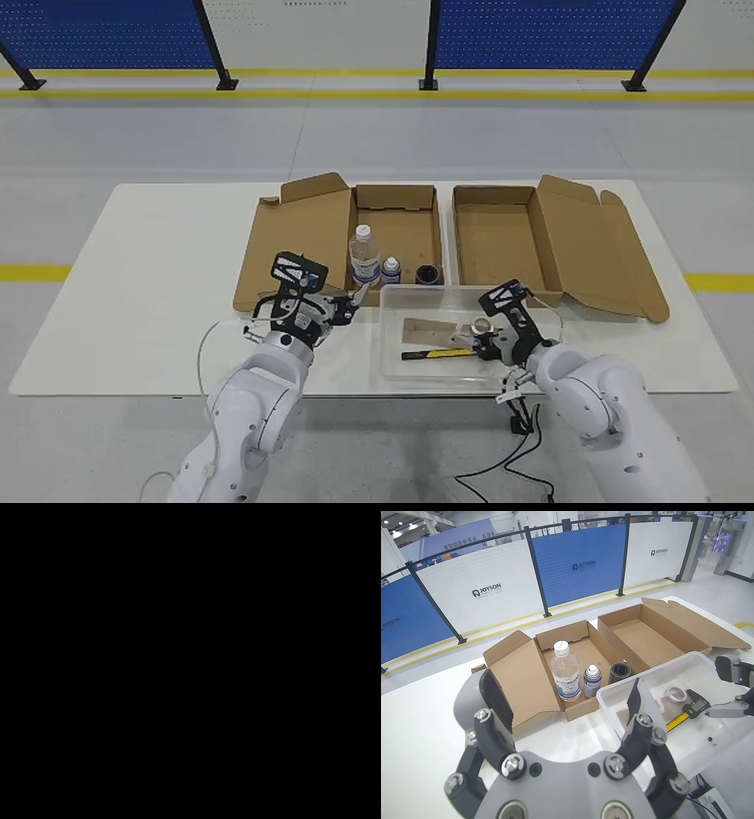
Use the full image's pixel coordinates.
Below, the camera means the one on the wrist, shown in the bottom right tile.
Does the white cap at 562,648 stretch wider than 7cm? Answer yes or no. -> no
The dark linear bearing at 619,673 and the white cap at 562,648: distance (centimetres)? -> distance from the dark linear bearing at 619,673 to the white cap at 562,648 is roughly 19.4cm
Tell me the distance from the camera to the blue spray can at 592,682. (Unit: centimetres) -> The depth of the blue spray can at 592,682 is 33.5cm.
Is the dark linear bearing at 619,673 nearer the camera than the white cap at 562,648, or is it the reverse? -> Checking the dark linear bearing at 619,673 against the white cap at 562,648, the one with less depth is the white cap.
